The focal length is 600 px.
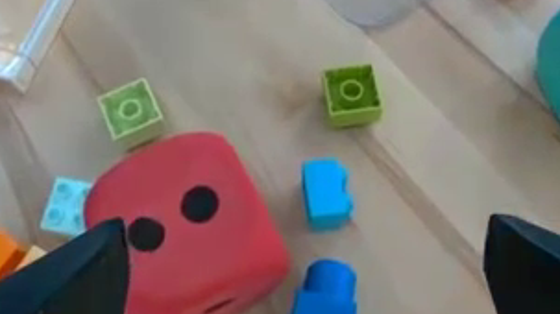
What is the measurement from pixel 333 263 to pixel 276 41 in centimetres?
16.0

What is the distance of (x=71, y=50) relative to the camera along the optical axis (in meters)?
0.408

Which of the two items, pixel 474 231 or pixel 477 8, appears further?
pixel 477 8

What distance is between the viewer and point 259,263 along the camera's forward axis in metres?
0.274

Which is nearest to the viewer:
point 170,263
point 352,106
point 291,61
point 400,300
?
point 170,263

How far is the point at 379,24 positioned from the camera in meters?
0.407

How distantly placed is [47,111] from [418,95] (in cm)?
24.1

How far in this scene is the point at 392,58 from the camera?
0.397 meters

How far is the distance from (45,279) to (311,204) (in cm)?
25.2

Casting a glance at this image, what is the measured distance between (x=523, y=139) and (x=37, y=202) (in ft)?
0.985

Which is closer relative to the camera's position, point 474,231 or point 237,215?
point 237,215

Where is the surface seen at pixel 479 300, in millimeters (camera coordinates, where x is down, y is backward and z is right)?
(79, -335, 110)

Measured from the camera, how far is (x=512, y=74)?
1.275 ft

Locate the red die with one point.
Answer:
(191, 235)

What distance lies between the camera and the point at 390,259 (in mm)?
346

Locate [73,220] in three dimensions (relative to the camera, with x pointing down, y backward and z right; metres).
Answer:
(0.036, -0.340, -0.118)

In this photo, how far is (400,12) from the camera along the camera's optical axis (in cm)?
41.0

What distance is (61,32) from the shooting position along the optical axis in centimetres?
41.5
